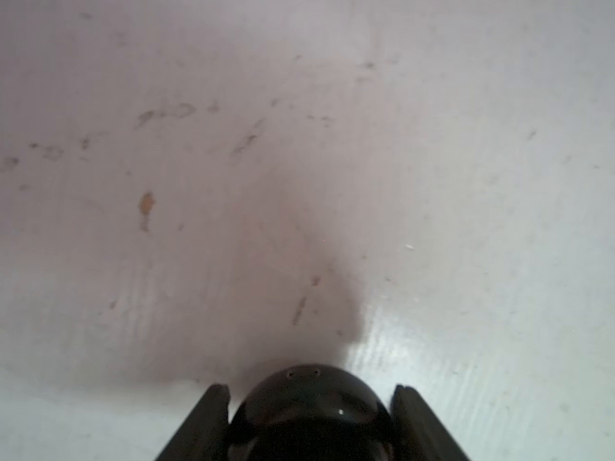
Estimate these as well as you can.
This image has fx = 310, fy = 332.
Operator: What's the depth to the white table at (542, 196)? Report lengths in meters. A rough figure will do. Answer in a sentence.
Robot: The depth of the white table at (542, 196) is 0.11 meters.
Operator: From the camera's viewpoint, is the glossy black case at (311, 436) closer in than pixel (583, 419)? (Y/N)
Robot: Y
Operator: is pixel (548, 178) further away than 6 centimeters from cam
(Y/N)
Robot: Y
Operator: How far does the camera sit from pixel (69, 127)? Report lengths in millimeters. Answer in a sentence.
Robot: Relative to the camera, pixel (69, 127) sits at a depth of 86 millimeters.
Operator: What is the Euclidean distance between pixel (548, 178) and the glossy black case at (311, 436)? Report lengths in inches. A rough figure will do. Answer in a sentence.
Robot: Measured in 3D, the distance from pixel (548, 178) to the glossy black case at (311, 436) is 4 inches.
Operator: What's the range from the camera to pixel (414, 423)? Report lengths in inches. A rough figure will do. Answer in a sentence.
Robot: The estimated depth of pixel (414, 423) from the camera is 3 inches.
